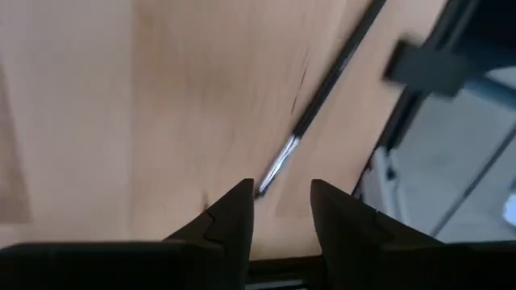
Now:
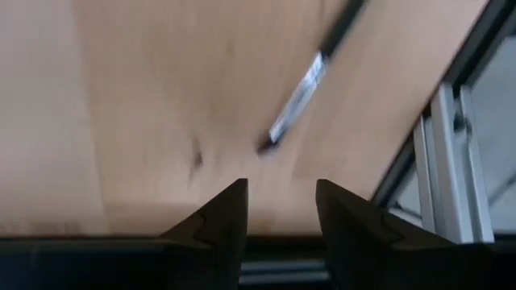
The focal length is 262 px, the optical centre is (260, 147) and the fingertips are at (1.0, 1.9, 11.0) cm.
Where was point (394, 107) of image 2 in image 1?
[346, 163]
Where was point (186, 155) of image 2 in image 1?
[197, 205]
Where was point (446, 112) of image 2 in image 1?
[381, 166]
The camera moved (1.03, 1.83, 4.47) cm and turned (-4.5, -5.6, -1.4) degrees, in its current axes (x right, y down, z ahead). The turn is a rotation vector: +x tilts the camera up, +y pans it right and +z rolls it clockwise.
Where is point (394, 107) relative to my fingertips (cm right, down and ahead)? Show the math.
Same point in image 1: (346, 163)
Lens distortion: small
With the camera's turn undone = (346, 163) rotated by (4.5, 5.6, 1.4) degrees = (375, 145)
Disparity in y = 145 − 107 = 38 px
Pixels from centre = 145 − 147 = -2 px
Depth = (focal length × move down − pixels from centre × move ahead) / disparity = (262 × 1.83 − (-2) × 4.47) / 38 = (479.46 − (-8.94)) / 38 = 488.4 / 38 = 12.9 cm
Right of the camera = (x − centre x) × depth / focal length = (394 − 260) × 12.9 / 262 = 6.6 cm
Down from the camera = (y − centre y) × depth / focal length = (107 − 147) × 12.9 / 262 = -2.0 cm
Offset = (right, down, depth) − fingertips = (6.6, -2.0, 12.9) − (1.0, 1.9, 11.0) = (5.6, -3.9, 1.9) cm
Is that point where the fingertips would close? no
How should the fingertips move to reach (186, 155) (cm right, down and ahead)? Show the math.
Same point in image 1: (197, 205)
Lens distortion: small
With the camera's turn undone = (197, 205) rotated by (4.5, 5.6, 1.4) degrees = (223, 182)
Disparity in x = 223 − 186 = 37 px
Pixels from centre = 223 − 260 = -37 px
Depth = (focal length × move right − pixels from centre × move ahead) / disparity = (262 × 1.03 − (-37) × 4.47) / 37 = (269.86 − (-165.39)) / 37 = 435.25 / 37 = 11.8 cm
Right of the camera = (x − centre x) × depth / focal length = (186 − 260) × 11.8 / 262 = -3.3 cm
Down from the camera = (y − centre y) × depth / focal length = (155 − 147) × 11.8 / 262 = 0.4 cm
Offset = (right, down, depth) − fingertips = (-3.3, 0.4, 11.8) − (1.0, 1.9, 11.0) = (-4.3, -1.5, 0.8) cm
Is that point where the fingertips would close? maybe
